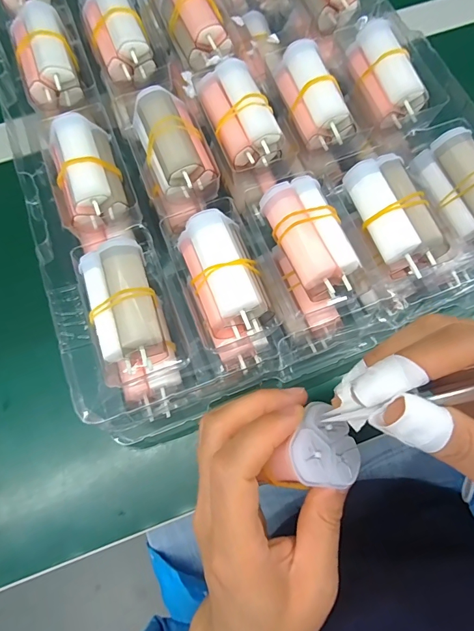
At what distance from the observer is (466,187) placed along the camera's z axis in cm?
21.5

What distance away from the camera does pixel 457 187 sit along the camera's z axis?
21.9 cm

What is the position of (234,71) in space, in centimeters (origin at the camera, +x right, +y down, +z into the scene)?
(-0.1, -15.3, 23.6)

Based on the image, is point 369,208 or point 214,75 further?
point 214,75

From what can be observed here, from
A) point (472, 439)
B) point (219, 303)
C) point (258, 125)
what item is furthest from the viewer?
point (258, 125)

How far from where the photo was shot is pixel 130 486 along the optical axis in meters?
0.230

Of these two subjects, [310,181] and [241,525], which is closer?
[241,525]

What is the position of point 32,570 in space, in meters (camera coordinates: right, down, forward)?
(-0.117, 0.146, 0.215)

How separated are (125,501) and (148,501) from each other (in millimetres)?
14

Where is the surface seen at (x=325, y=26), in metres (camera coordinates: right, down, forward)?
(0.067, -0.216, 0.282)

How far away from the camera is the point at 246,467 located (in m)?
0.150

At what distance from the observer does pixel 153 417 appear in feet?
0.709

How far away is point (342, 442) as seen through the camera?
0.171 meters

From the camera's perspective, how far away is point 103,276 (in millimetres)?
199

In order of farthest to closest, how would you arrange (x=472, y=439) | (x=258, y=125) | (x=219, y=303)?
(x=258, y=125), (x=219, y=303), (x=472, y=439)

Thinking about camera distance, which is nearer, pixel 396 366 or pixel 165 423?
pixel 396 366

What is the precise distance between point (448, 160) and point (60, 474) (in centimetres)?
30.1

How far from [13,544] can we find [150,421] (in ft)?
0.362

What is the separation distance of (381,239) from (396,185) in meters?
0.033

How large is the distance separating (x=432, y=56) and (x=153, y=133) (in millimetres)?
193

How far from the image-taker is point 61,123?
0.742 feet

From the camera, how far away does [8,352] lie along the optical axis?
0.898 feet

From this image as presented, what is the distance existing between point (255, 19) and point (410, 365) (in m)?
0.302
